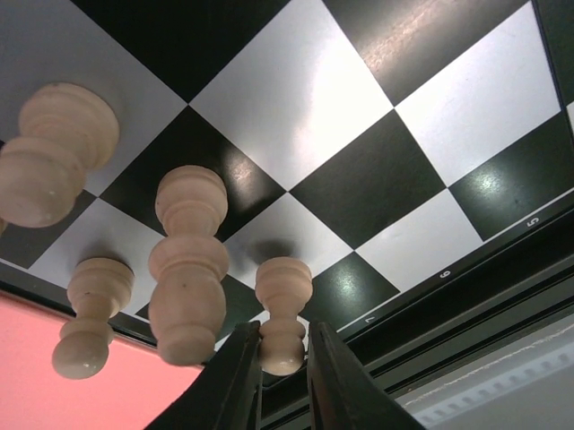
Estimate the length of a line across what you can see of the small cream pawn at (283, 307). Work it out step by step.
True size ~ 3.1 cm
Endpoints: (283, 257), (283, 375)
Size in pixels = 375 - 257 = 118 px
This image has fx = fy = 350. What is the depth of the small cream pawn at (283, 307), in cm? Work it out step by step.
Distance from the camera = focal length * true size / size in pixels = 350 * 3.1 / 118 = 9.2 cm
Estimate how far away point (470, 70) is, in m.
0.076
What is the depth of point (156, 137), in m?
0.074
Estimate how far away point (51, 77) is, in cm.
6.4
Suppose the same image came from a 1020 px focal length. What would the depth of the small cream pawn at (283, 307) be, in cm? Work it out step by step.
Distance from the camera = focal length * true size / size in pixels = 1020 * 3.1 / 118 = 26.8 cm
